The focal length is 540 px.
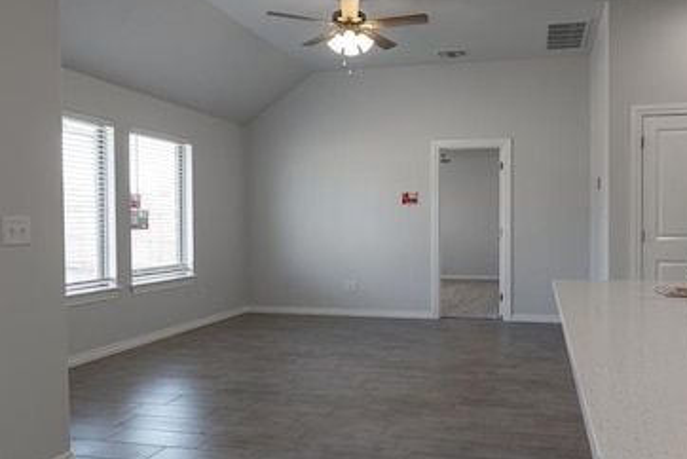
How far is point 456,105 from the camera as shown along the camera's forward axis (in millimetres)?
6088

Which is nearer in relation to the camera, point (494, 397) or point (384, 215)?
point (494, 397)

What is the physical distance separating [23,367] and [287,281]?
4.44m

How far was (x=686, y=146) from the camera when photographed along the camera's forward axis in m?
3.81

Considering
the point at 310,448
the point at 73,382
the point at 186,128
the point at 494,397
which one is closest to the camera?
the point at 310,448

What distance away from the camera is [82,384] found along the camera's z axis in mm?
4314

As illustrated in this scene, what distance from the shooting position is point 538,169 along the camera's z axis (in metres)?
5.77

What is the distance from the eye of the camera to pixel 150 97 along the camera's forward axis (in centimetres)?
567

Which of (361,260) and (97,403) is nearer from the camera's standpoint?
(97,403)

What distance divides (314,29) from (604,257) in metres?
3.36

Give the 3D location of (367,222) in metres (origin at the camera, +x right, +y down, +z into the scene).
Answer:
(0.33, -0.08, 6.59)

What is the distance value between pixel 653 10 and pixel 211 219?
16.3 ft

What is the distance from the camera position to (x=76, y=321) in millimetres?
4913

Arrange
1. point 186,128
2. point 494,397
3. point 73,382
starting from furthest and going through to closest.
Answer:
point 186,128
point 73,382
point 494,397

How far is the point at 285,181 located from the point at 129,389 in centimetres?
344

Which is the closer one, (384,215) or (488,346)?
(488,346)

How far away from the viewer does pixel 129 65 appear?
5053 millimetres

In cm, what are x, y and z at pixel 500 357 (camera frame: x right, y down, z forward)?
(136, 110, 447)

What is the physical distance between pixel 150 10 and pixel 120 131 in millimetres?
1276

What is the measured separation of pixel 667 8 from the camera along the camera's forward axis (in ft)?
12.6

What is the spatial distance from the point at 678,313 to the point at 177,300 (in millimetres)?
5451

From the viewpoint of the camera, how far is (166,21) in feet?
15.5

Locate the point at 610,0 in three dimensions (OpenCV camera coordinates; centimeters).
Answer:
(212, -182, 400)
